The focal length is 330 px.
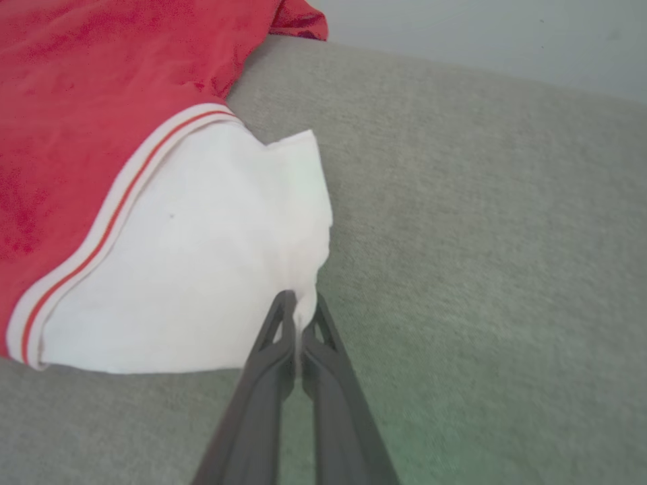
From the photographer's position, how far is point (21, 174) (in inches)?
6.38

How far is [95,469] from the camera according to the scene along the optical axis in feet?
0.399

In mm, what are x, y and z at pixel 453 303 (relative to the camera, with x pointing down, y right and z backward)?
(27, 58, -153)

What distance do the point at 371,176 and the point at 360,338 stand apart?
86mm

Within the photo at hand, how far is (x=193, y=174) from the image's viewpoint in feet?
0.505

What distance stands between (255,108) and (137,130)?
7.1cm

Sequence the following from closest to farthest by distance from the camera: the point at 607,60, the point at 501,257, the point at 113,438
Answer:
1. the point at 113,438
2. the point at 501,257
3. the point at 607,60

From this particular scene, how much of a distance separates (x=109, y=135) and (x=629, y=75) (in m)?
0.457

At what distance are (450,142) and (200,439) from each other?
0.643 ft

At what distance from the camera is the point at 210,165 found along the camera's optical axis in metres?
0.154

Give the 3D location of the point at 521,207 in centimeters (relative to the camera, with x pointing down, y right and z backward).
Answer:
(-1.8, 10.2, -17.9)

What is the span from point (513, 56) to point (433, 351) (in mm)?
336

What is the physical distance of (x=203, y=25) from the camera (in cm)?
22.3

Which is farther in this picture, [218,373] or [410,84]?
[410,84]

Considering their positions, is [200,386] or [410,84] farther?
[410,84]

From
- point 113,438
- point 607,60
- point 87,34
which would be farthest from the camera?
point 607,60

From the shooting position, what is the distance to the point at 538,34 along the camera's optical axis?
0.317m

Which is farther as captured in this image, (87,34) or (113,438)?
(87,34)

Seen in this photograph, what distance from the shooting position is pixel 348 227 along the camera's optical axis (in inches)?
6.59

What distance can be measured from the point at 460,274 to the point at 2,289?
0.207 m

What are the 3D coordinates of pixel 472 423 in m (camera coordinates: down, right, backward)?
(0.071, 0.058, -0.134)

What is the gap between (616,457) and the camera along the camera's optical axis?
0.131 metres

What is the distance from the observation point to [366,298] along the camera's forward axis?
0.152 meters
